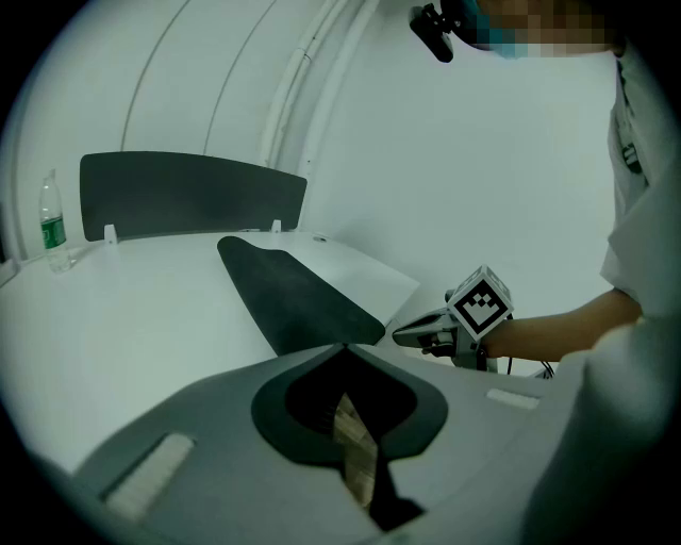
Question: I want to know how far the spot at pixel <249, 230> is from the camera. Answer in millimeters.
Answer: 576

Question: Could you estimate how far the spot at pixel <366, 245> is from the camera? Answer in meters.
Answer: 0.778

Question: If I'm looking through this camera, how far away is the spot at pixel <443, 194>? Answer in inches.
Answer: 21.4

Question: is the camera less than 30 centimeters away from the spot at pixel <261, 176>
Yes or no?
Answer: no

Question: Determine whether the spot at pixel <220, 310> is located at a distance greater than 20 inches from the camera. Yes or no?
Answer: no

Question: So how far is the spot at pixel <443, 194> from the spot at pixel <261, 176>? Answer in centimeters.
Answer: 69.4

